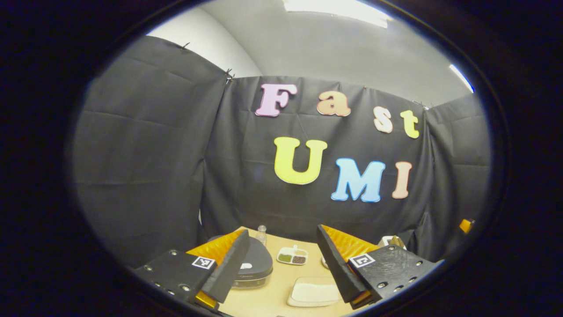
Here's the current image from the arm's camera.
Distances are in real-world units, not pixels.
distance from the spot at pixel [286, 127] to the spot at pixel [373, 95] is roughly 78 cm
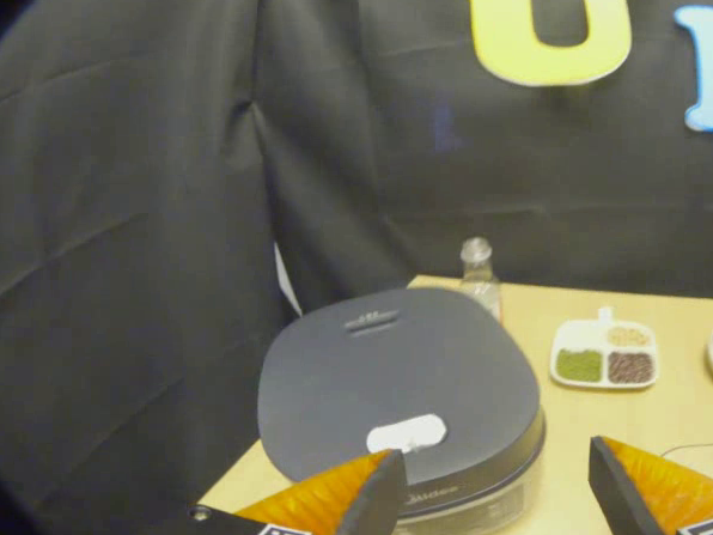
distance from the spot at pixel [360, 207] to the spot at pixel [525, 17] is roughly 58 cm
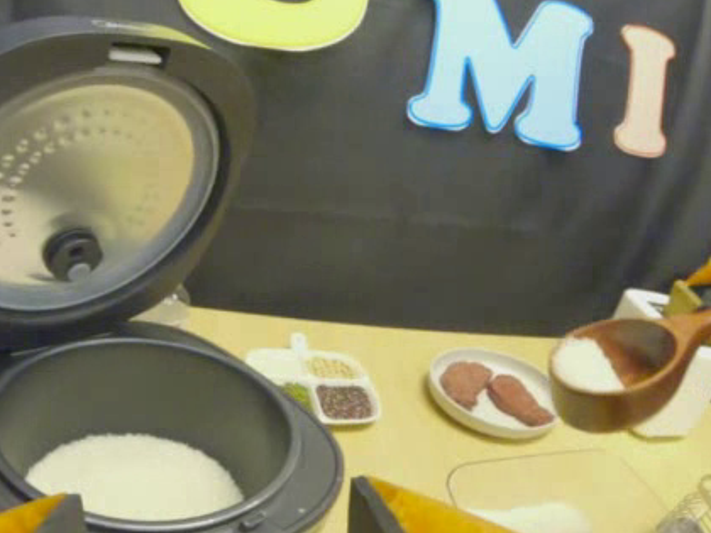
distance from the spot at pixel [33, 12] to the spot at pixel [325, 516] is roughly 79 cm
